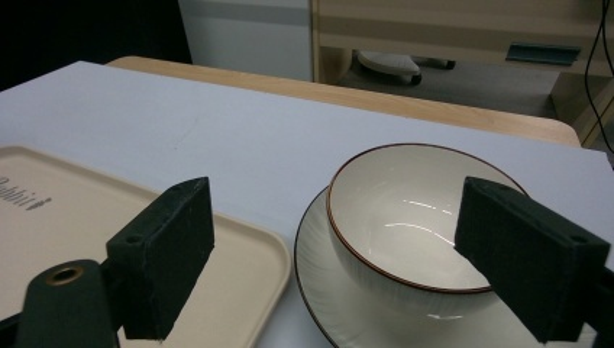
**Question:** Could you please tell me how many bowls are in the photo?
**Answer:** There is one bowl in the photo.

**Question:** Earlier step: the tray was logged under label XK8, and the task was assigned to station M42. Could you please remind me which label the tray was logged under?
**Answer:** The tray was logged under label XK8.

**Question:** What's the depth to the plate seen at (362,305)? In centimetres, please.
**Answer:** It's about 19.7 cm away.

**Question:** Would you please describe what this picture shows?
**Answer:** A white bowl with a brown rim rests on a matching plate beside a beige tray on a white-topped table, with dark gripper fingers in the foreground.

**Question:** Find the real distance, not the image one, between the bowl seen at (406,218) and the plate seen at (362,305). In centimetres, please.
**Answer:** Just about 6.8 cm.

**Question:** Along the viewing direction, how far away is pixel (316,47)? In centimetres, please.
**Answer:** Looks like 142.7 cm.

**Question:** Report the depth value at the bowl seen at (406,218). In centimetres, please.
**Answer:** Close to 22.5 cm.

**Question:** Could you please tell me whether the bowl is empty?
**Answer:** Yes, it is empty.

